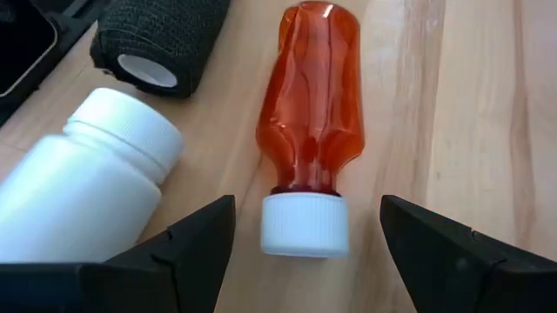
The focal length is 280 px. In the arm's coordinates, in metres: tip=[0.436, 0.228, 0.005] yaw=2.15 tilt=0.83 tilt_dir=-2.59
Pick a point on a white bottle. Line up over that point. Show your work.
White bottle: pixel (83, 188)
Spot straight below the gripper: (307, 205)
Gap right in the image ≈ -0.069 m
Gap up in the image ≈ -0.005 m (as if seen from straight overhead; perspective puts the point's pixel above the landing spot)
Image right, in the arm's axes = (cos(yaw), sin(yaw)) = (cos(2.15), sin(2.15)) = (-0.547, 0.837)
Image up, in the arm's axes = (-sin(yaw), cos(yaw)) = (-0.837, -0.547)
Move = gap right * image right + gap up * image up = -0.069 * (-0.547, 0.837) + (-0.005) * (-0.837, -0.547) = (0.042, -0.055) m
Target = tip + move = (0.436, 0.228) + (0.042, -0.055) = (0.478, 0.173) m
Length of the move = sqrt(0.042^2 + (-0.055)^2) = 0.069 m
Lined up before moving (within 0.02 m)? 0.069 >= 0.02, so no
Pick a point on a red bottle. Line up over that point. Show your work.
Red bottle: pixel (311, 130)
Spot straight below the gripper: (307, 205)
Gap right in the image ≈ 0.000 m
Gap up in the image ≈ 0.020 m
Image right, in the arm's axes = (cos(yaw), sin(yaw)) = (cos(2.15), sin(2.15)) = (-0.547, 0.837)
Image up, in the arm's axes = (-sin(yaw), cos(yaw)) = (-0.837, -0.547)
Move = gap right * image right + gap up * image up = 0.000 * (-0.547, 0.837) + 0.020 * (-0.837, -0.547) = (-0.017, -0.011) m
Target = tip + move = (0.436, 0.228) + (-0.017, -0.011) = (0.419, 0.217) m
Length of the move = sqrt((-0.017)^2 + (-0.011)^2) = 0.02025 m
Lined up before moving (within 0.02 m)? 0.02025 >= 0.02, so no
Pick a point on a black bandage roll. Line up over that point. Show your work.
Black bandage roll: pixel (161, 39)
Spot straight below the gripper: (307, 205)
Gap right in the image ≈ -0.058 m
Gap up in the image ≈ 0.059 m
Image right, in the arm's axes = (cos(yaw), sin(yaw)) = (cos(2.15), sin(2.15)) = (-0.547, 0.837)
Image up, in the arm's axes = (-sin(yaw), cos(yaw)) = (-0.837, -0.547)
Move = gap right * image right + gap up * image up = -0.058 * (-0.547, 0.837) + 0.059 * (-0.837, -0.547) = (-0.018, -0.081) m
Target = tip + move = (0.436, 0.228) + (-0.018, -0.081) = (0.418, 0.147) m
Length of the move = sqrt((-0.018)^2 + (-0.081)^2) = 0.083 m
Lined up before moving (within 0.02 m)? 0.083 >= 0.02, so no
